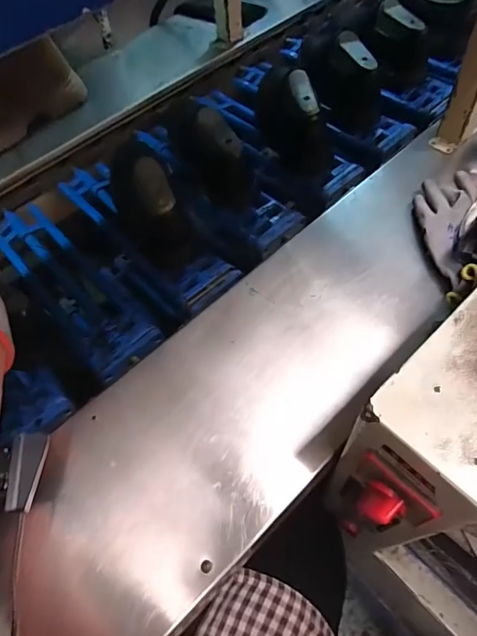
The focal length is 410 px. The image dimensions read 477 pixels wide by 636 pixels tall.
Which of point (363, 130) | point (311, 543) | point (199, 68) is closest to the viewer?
point (311, 543)

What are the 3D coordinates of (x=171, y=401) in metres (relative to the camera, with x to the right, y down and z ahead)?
(-0.075, 0.094, 0.458)

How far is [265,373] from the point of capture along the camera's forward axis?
460 mm

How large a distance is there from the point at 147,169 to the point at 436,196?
15.08 inches

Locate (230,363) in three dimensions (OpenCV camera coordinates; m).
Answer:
(-0.009, 0.052, 0.469)

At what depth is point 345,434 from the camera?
0.413 metres

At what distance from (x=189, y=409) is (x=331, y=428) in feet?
0.502

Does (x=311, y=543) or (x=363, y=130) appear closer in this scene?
(x=311, y=543)

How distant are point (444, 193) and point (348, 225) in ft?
0.412

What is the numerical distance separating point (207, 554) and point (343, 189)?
0.534m

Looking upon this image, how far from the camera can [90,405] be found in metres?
0.460

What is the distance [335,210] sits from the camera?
585 mm

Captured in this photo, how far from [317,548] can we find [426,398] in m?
0.390

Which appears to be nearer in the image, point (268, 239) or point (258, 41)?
point (268, 239)

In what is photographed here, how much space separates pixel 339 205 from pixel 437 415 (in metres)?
0.393

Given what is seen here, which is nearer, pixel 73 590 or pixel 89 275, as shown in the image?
pixel 73 590

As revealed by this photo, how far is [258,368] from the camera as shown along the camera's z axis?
464 millimetres

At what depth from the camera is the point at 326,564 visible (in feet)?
1.814

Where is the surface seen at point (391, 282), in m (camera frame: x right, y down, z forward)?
(0.190, -0.044, 0.509)

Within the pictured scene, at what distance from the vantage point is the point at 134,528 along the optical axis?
1.302ft

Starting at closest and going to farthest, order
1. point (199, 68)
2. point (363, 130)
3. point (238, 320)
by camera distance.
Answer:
point (238, 320)
point (363, 130)
point (199, 68)

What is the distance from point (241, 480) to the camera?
40.3 cm

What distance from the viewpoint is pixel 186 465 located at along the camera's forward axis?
0.421 m
